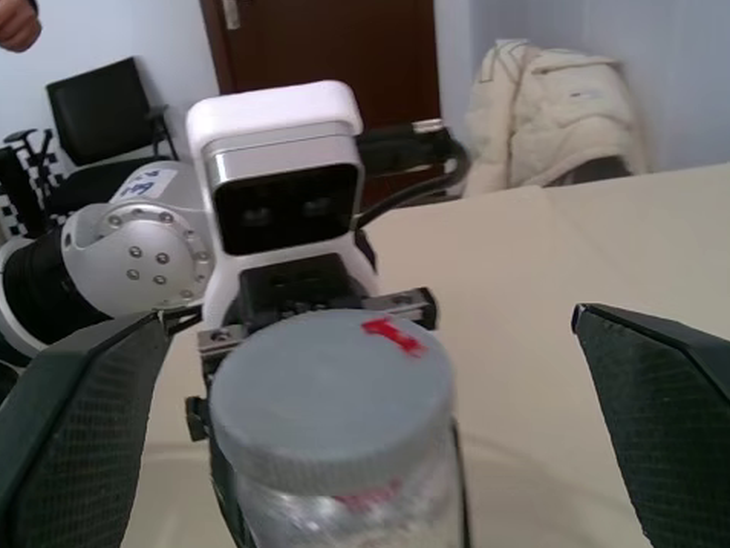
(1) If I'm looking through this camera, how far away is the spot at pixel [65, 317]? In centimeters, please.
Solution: Roughly 27.0 centimeters
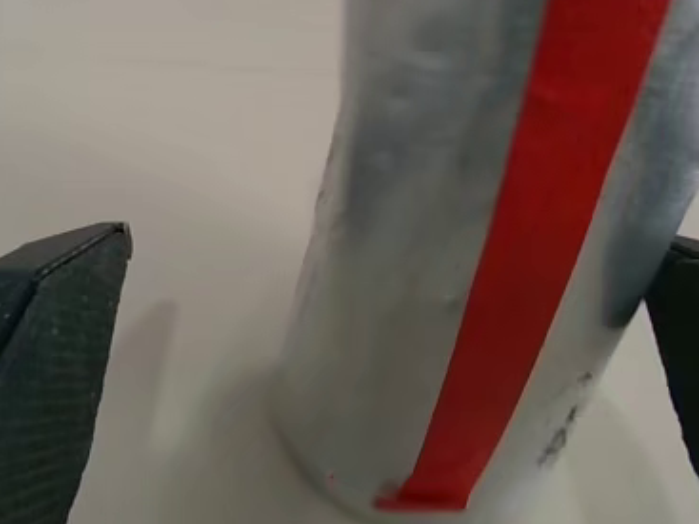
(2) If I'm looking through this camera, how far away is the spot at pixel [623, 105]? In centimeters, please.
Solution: Roughly 6.7 centimeters
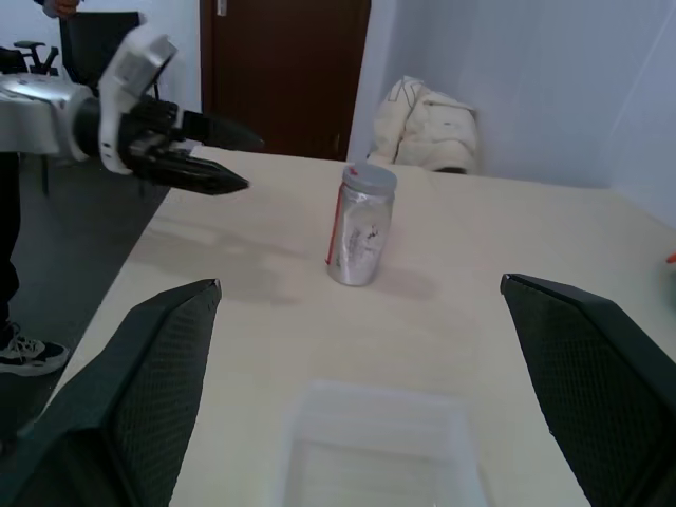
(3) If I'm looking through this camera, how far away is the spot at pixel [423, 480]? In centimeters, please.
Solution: Roughly 24.7 centimeters
